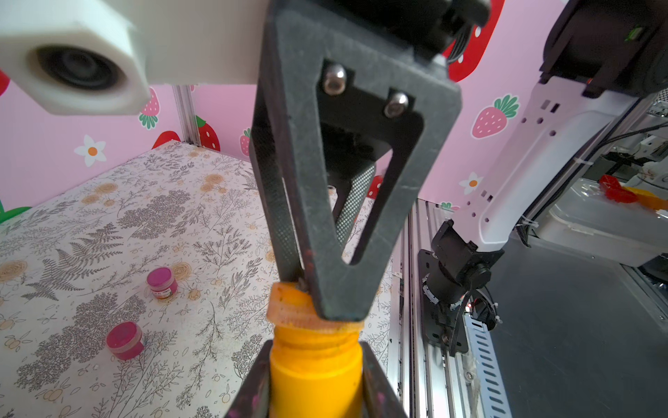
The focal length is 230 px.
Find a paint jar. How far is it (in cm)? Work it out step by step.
Pixel: (124, 344)
Edge pixels: (118, 324), (133, 357)
Apparent size = sqrt((133 - 118)**2 + (357 - 324)**2) = 36 px
Real size ~ 4.3 cm
Depth = focal length * real size / apparent size = 230 * 4.3 / 36 = 27.5 cm
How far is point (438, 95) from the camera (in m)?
0.07
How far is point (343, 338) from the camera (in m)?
0.07
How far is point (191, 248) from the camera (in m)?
0.43
